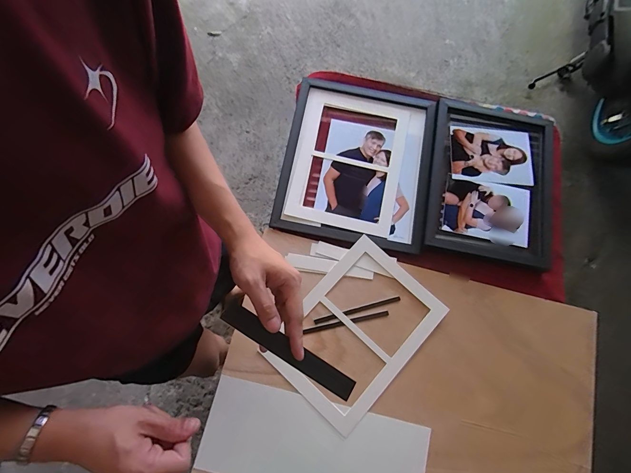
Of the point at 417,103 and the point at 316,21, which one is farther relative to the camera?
the point at 316,21

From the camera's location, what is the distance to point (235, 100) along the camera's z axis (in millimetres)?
1595

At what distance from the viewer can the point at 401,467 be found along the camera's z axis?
57.5cm

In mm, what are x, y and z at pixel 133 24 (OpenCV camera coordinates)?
(-140, -164, 249)

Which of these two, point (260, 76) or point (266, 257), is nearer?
point (266, 257)

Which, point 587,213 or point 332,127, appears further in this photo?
point 587,213

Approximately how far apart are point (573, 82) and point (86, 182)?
2.195m

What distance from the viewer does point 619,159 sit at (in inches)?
56.53

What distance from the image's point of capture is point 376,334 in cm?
62.4

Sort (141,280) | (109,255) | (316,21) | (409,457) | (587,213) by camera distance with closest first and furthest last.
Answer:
(109,255), (141,280), (409,457), (587,213), (316,21)

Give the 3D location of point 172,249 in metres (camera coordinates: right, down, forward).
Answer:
(-0.176, 0.015, 0.395)

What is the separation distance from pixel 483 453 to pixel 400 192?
0.514 metres

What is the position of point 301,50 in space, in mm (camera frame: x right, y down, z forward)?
(-71, -976, 1696)

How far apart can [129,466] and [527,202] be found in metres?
0.798

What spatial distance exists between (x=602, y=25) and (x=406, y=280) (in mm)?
1664

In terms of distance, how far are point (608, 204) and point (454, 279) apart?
4.553ft

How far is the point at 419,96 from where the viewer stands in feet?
2.494

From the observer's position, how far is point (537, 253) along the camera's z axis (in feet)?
2.176

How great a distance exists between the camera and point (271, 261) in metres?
0.372

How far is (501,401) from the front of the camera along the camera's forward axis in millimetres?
610

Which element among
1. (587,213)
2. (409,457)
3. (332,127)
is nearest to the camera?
(409,457)

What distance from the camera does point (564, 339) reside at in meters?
0.636

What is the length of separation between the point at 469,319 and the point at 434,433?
0.218 meters
